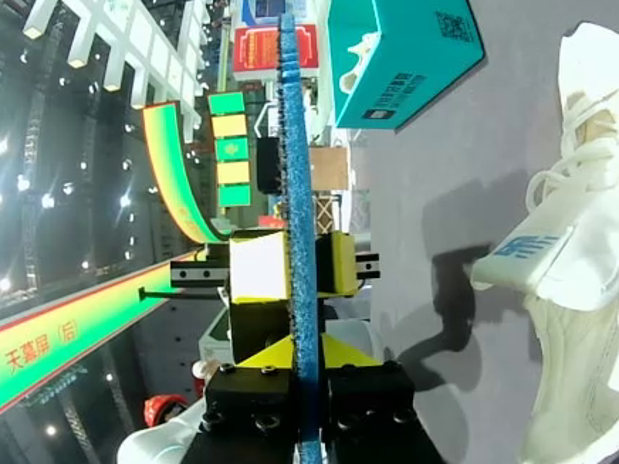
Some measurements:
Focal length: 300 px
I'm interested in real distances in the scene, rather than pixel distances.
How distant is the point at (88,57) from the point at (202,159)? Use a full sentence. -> In the real scene, the point at (202,159) and the point at (88,57) are separated by 401cm, point to point.
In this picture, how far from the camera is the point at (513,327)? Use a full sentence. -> In this image, the depth of the point at (513,327) is roughly 27cm.
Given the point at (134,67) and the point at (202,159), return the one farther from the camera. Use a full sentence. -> Between the point at (202,159) and the point at (134,67), the one that lies farther from the camera is the point at (202,159).
